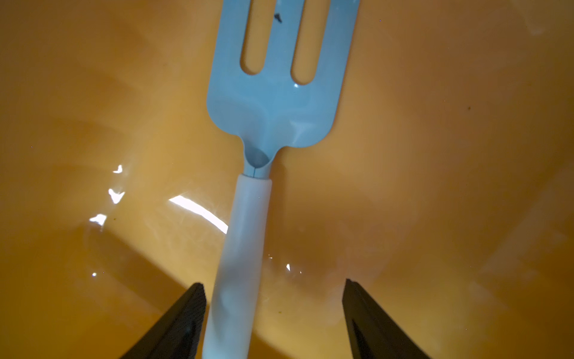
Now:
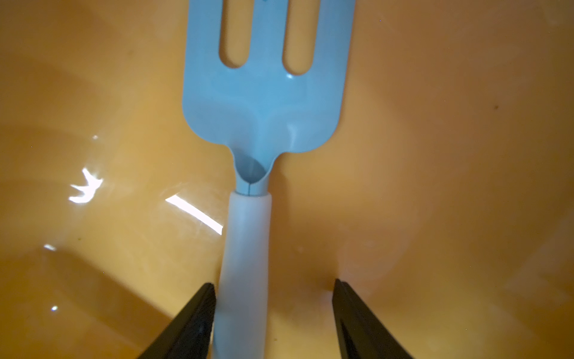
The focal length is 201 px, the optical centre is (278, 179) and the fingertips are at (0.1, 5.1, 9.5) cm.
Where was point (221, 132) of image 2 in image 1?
[236, 124]
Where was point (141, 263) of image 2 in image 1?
[166, 240]
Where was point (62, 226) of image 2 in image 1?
[102, 207]
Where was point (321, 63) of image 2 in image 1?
[322, 74]
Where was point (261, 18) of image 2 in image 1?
[276, 37]
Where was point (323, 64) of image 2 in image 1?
[323, 74]
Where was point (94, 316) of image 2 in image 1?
[126, 285]
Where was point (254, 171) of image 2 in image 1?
[260, 159]
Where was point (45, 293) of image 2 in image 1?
[86, 262]
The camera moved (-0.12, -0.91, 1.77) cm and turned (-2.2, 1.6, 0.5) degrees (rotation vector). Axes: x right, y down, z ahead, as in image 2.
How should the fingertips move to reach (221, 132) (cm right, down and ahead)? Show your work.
Match in image 1: (236, 124)
Lens distortion: small, but non-square pixels can throw off triangulation
Depth ~ 8.6 cm
Right of the camera = (x - centre x) * depth / focal length = (221 - 278) * 8.6 / 201 = -2.4 cm
Down from the camera = (y - centre y) * depth / focal length = (132 - 179) * 8.6 / 201 = -2.0 cm
Offset = (right, down, depth) - fingertips = (-2.4, -2.0, 8.6) - (0.1, 5.1, 9.5) = (-2.5, -7.1, -0.9) cm
If I closed now, would that point be between the fingertips? no
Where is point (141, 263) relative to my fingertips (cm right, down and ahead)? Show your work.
Match in image 1: (166, 240)
Lens distortion: small
With the camera's turn undone = (166, 240) rotated by (2.2, -1.6, -0.5) degrees = (160, 234)
Parallax in y = 234 - 263 = -29 px
Pixels from centre = 234 - 179 = 55 px
Depth = (focal length * move down - pixels from centre * move ahead) / parallax = (201 * (-0.91) - 55 * 1.77) / (-29) = (-182.91 - 97.35) / (-29) = -280.26 / (-29) = 9.7 cm
Right of the camera ~ -6.6 cm
Down from the camera ~ 3.8 cm
Offset = (right, down, depth) - fingertips = (-6.6, 3.8, 9.7) - (0.1, 5.1, 9.5) = (-6.7, -1.3, 0.2) cm
If I closed now, would that point be between the fingertips? no
